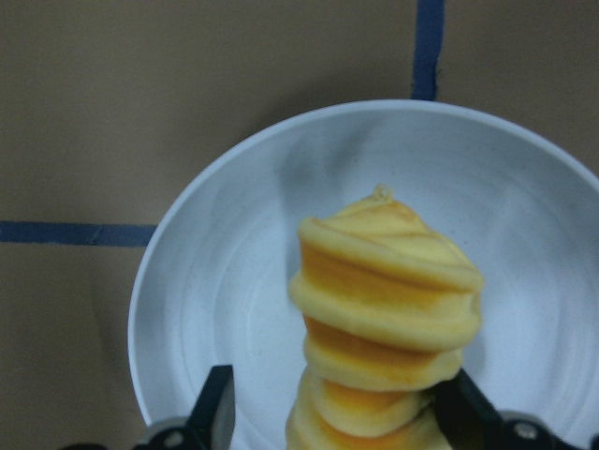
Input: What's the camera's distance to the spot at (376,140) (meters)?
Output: About 0.160 m
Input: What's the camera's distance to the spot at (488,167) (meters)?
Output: About 0.157 m
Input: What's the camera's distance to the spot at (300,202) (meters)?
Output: About 0.175 m
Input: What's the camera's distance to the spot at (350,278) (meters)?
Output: About 0.113 m
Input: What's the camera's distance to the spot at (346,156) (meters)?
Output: About 0.167 m
